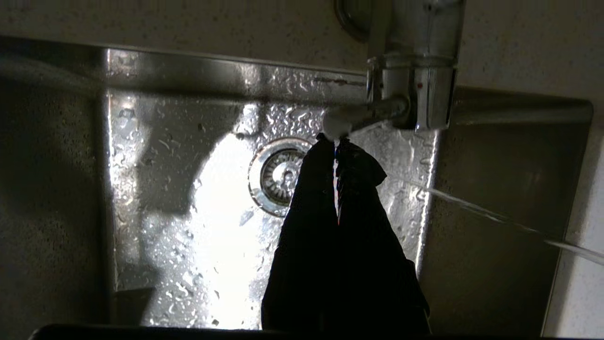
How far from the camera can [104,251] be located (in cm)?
39.2

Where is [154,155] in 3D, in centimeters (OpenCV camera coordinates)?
(-18.5, -2.3, 38.1)

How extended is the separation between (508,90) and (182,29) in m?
0.262

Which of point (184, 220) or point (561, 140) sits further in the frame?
point (184, 220)

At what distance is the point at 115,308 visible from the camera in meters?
0.418

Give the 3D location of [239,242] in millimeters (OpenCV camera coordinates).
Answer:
(-91, 98, 439)

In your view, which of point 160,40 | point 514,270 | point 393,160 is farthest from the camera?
point 393,160

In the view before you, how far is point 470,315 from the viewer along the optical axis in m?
0.418

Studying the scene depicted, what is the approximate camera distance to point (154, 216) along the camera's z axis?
0.396 meters

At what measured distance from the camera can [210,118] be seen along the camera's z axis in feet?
1.281

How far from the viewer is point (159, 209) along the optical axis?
0.396 metres

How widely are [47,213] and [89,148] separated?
0.298ft

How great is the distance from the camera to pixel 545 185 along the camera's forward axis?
32.1 centimetres

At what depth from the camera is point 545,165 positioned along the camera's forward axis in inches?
12.59

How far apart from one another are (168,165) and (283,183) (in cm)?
15.3

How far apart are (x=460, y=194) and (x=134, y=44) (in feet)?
1.357

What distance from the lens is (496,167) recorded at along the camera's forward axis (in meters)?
0.372

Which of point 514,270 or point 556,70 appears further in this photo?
point 514,270

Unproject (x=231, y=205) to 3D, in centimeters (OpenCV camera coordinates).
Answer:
(-9.8, 4.3, 42.4)

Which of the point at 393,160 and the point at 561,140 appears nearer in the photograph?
the point at 561,140

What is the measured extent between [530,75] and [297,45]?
0.207 m

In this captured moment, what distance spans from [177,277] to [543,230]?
0.449m

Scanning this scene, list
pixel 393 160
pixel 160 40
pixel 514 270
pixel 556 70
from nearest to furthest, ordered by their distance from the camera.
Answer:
pixel 160 40, pixel 556 70, pixel 514 270, pixel 393 160
